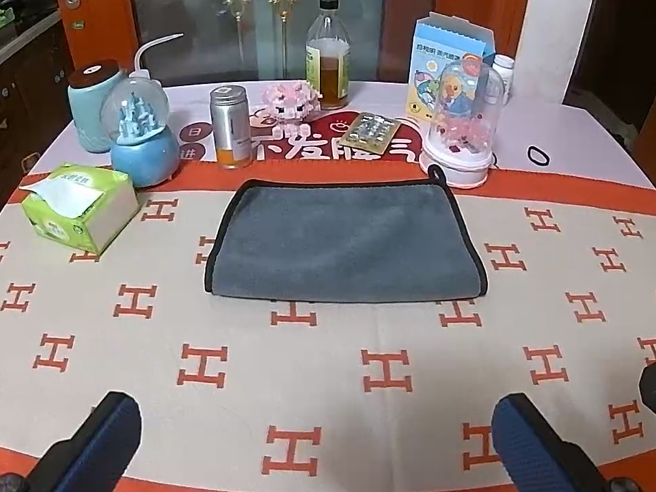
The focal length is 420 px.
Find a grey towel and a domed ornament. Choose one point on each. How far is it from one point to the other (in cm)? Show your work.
Grey towel: pixel (346, 244), depth ~ 46.7 cm
Domed ornament: pixel (458, 122), depth ~ 50.5 cm
Offset in the image plane ~ 22.9 cm
Depth offset = 50.5 - 46.7 = 3.8 cm
Distance = sqrt(offset in the image plane**2 + depth offset**2) = sqrt(22.9**2 + 3.8**2) = 23.2 cm
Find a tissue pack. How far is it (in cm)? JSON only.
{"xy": [79, 215], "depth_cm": 43.4}
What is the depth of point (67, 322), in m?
0.413
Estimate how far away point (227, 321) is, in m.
0.420
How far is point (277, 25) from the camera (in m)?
0.749
